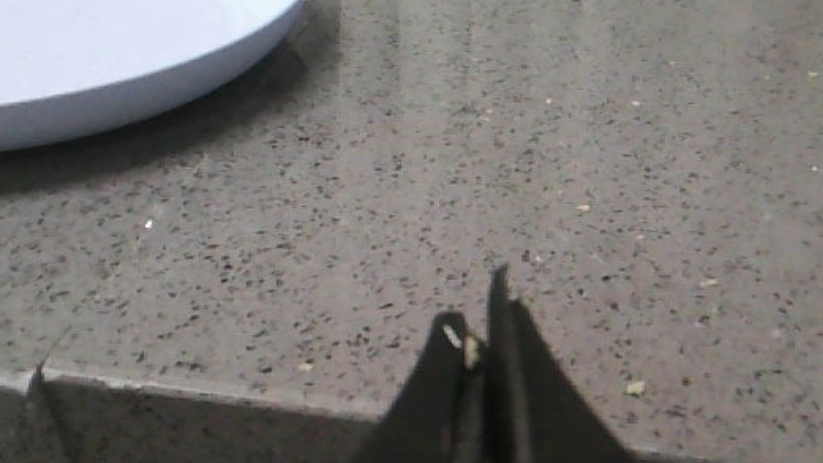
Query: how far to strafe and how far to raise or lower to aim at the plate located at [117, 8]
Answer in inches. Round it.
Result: Left by 6 in; up by 0 in.
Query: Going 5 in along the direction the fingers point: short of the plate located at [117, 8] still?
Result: Yes.
